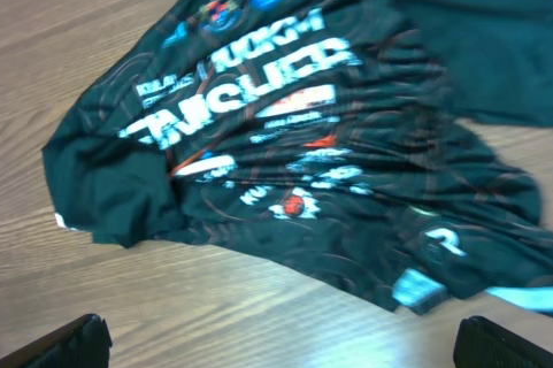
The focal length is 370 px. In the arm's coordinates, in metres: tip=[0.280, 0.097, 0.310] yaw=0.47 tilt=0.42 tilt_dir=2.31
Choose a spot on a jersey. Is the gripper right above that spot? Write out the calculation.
Jersey: pixel (263, 140)
Spot straight below the gripper: (316, 226)
Offset right in the picture ≈ -0.059 m
Offset up in the picture ≈ 0.092 m
Picture right, in the arm's axes = (cos(yaw), sin(yaw)) = (cos(0.47), sin(0.47)) = (0.892, 0.453)
Picture up, in the arm's axes = (-sin(yaw), cos(yaw)) = (-0.453, 0.892)
Move = offset right × picture right + offset up × picture up = -0.059 × (0.892, 0.453) + 0.092 × (-0.453, 0.892) = (-0.094, 0.055) m
Target = tip + move = (0.280, 0.097) + (-0.094, 0.055) = (0.186, 0.152) m
Length of the move = √((-0.094)² + 0.055²) = 0.109 m
Lined up (within 0.02 m)? 0.109 ≥ 0.02, so no
